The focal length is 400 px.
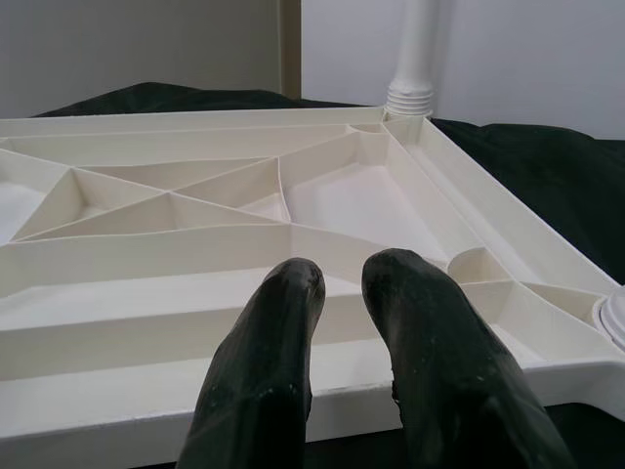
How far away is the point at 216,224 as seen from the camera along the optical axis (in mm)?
221

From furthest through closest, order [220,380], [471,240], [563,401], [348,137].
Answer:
[348,137], [471,240], [563,401], [220,380]

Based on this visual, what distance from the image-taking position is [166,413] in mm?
115

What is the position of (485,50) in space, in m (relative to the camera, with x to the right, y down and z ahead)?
(0.198, -0.204, 0.446)

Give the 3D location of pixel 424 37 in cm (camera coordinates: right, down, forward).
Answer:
(10.7, -18.3, 37.4)

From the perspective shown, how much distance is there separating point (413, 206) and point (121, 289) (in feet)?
0.599

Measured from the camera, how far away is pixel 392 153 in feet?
1.011

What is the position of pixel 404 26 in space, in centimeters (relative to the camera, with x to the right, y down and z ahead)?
(9.1, -19.7, 38.2)

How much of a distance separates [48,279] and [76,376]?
0.211ft

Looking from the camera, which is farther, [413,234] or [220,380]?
[413,234]

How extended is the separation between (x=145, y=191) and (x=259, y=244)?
0.084m

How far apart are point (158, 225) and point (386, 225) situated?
13.7cm

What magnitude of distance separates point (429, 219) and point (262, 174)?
11.3 centimetres

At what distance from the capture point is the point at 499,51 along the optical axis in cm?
44.0

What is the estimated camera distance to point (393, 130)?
1.192 ft

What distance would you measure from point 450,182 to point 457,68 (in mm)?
234

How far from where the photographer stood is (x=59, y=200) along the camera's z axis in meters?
0.233

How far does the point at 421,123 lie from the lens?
37.2 centimetres

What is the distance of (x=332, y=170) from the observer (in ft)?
1.023

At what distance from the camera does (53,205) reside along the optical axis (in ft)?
0.748

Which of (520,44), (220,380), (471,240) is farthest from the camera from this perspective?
(520,44)

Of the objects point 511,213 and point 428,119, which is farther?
point 428,119

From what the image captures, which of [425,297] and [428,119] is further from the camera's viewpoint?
[428,119]
